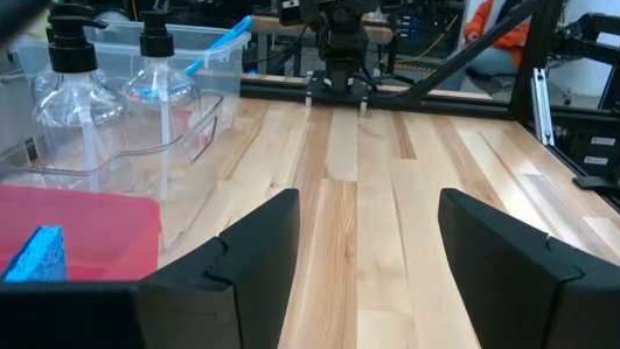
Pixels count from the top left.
how far left-right is the blue sponge relative to the hand
Answer in centimetres. Return JSON. Positive means right. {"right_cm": -18.4}
Ignoring left-right and up-down, how far ahead of the fingers along the gripper's pointing direction is the blue sponge? Answer in centimetres. Return JSON. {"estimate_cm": 8.2}
From the gripper's perspective, how far above or below its aim is the blue sponge? Answer in centimetres. Return JSON. Positive means up. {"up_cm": -8.6}
